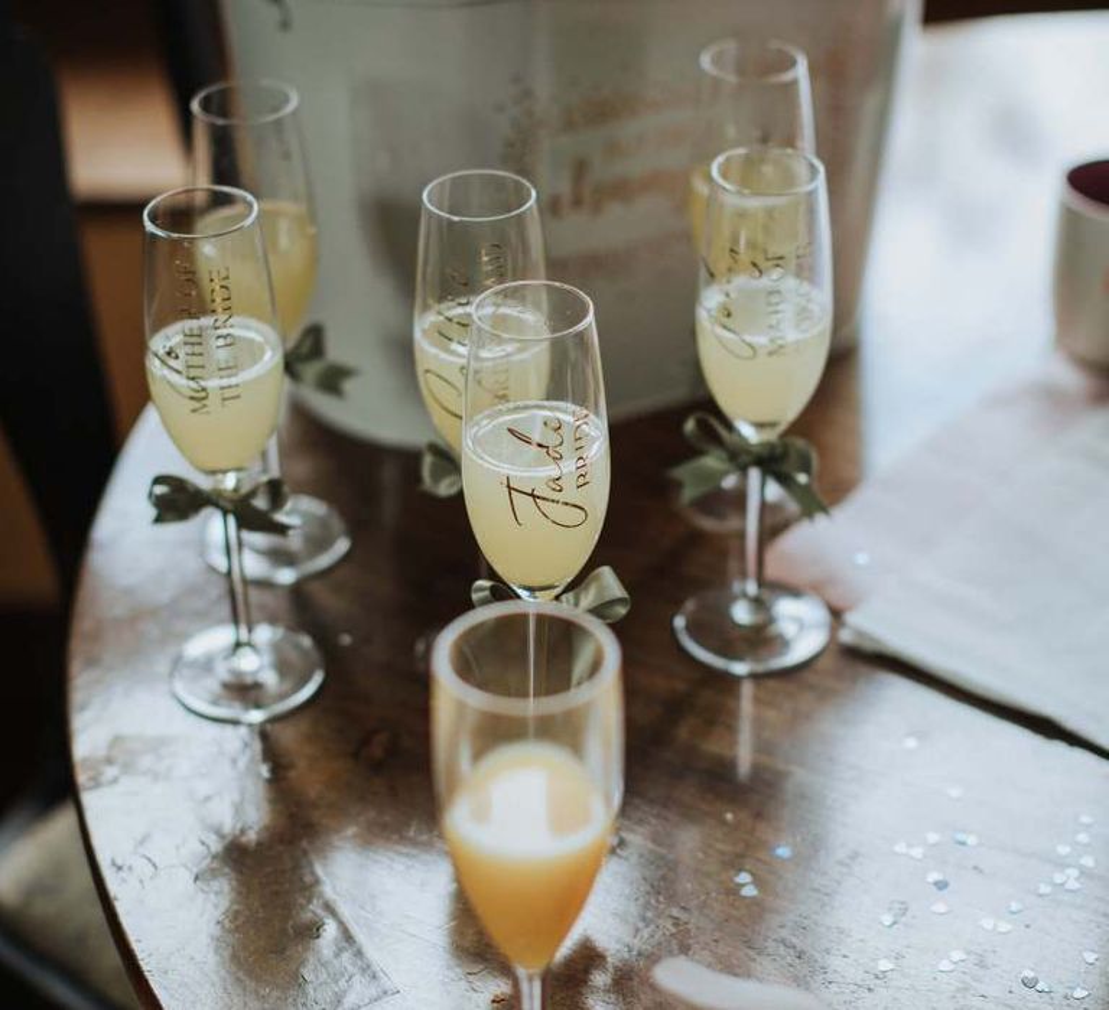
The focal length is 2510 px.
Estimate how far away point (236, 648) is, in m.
0.970
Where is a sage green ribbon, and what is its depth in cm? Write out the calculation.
Location: (744, 458)
Endpoints: (686, 439), (815, 476)
Span in the image = √((815 − 686)² + (476 − 439)²) = 134 px
Real span ≈ 5.2 cm
Distance from the camera = focal length × real span ÷ span in the image = 2510 × 5.2 ÷ 134 = 97.4 cm
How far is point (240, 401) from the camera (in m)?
0.915
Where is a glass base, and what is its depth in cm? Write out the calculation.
Location: (753, 629)
Endpoints: (675, 631), (831, 628)
Span in the image = √((831 − 675)² + (631 − 628)²) = 156 px
Real span ≈ 6.1 cm
Distance from the camera = focal length × real span ÷ span in the image = 2510 × 6.1 ÷ 156 = 98.1 cm
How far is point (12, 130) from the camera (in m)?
1.139
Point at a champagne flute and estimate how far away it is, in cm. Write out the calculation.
Location: (221, 424)
Endpoints: (195, 186), (251, 723)
Span in the image = √((251 − 195)² + (723 − 186)²) = 540 px
Real span ≈ 19.8 cm
Distance from the camera = focal length × real span ÷ span in the image = 2510 × 19.8 ÷ 540 = 92.0 cm
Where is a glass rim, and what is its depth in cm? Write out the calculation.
Location: (520, 703)
Endpoints: (431, 662), (620, 661)
Span in the image = √((620 − 431)² + (662 − 661)²) = 189 px
Real span ≈ 5.5 cm
Distance from the camera = focal length × real span ÷ span in the image = 2510 × 5.5 ÷ 189 = 73.0 cm
